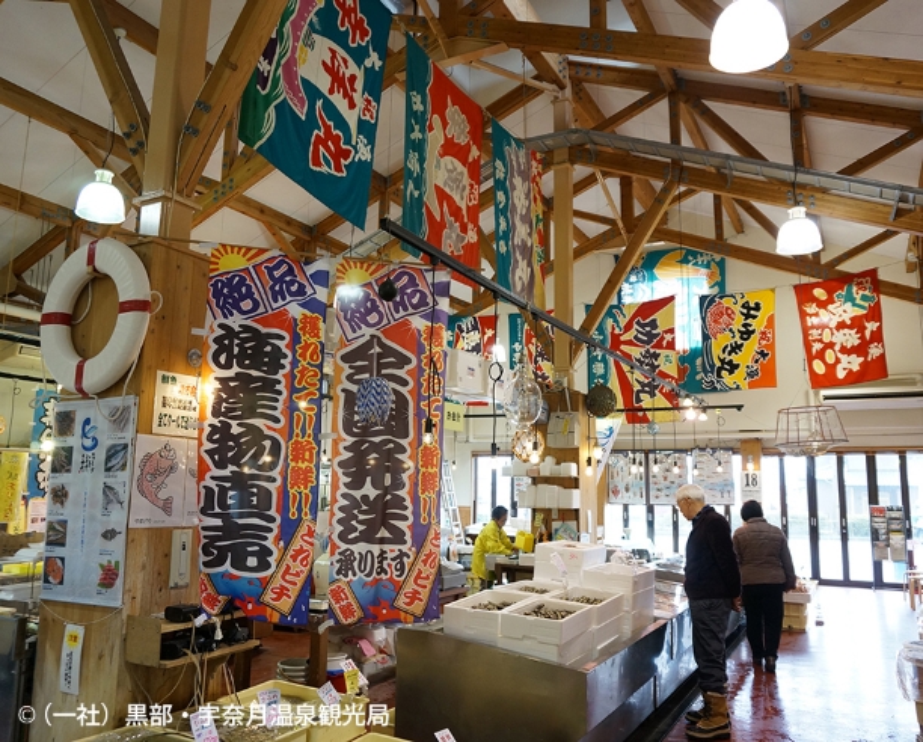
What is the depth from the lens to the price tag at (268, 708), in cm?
326.8
